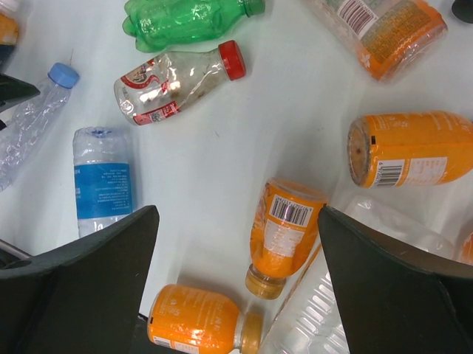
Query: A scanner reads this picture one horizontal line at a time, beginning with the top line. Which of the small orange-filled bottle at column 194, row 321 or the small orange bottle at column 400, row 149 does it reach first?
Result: the small orange bottle
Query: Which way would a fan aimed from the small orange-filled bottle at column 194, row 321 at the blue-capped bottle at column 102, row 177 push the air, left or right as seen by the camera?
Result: left
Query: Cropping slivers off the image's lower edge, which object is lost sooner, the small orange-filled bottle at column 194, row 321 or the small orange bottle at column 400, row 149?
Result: the small orange-filled bottle
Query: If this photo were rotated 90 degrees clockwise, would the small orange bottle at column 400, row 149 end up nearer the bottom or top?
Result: bottom
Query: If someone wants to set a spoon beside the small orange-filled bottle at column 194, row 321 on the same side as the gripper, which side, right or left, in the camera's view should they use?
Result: right
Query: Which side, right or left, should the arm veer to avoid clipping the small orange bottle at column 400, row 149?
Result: left
